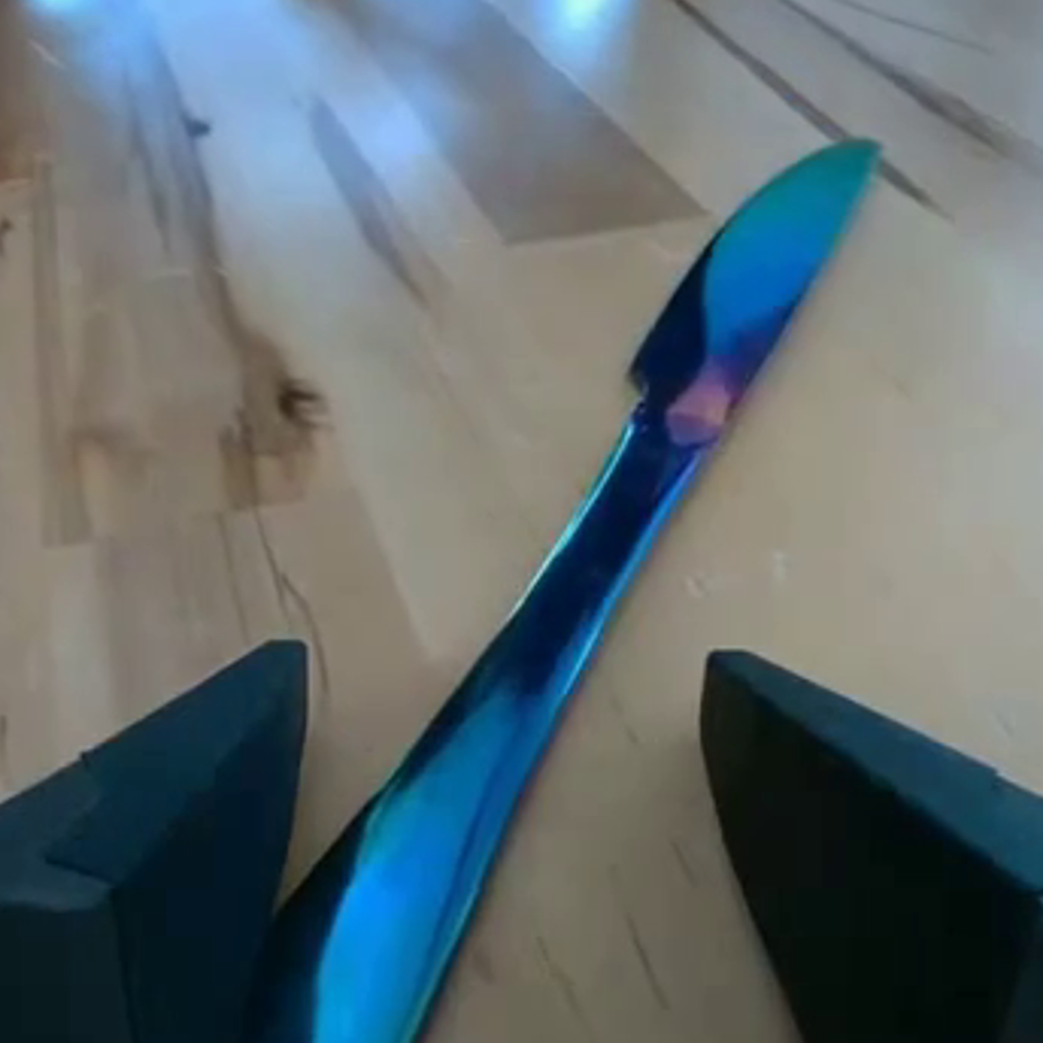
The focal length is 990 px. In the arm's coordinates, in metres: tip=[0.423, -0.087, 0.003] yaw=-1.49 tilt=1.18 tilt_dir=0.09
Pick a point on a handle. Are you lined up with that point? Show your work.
Handle: at (441, 817)
Going straight down, the gripper lands at: (508, 716)
Offset right in the image ~ -0.008 m
Offset up in the image ~ -0.012 m
Image right, in the arm's axes = (cos(yaw), sin(yaw)) = (cos(-1.49), sin(-1.49)) = (0.081, -0.997)
Image up, in the arm's axes = (-sin(yaw), cos(yaw)) = (0.997, 0.081)
Move = offset right * image right + offset up * image up = -0.008 * (0.081, -0.997) + (-0.012) * (0.997, 0.081) = (-0.013, 0.007) m
Target = tip + move = (0.423, -0.087) + (-0.013, 0.007) = (0.410, -0.080) m
Length of the move = sqrt((-0.013)**2 + 0.007**2) = 0.015 m
Lined up (within 0.02 m)? 0.015 < 0.02, so yes
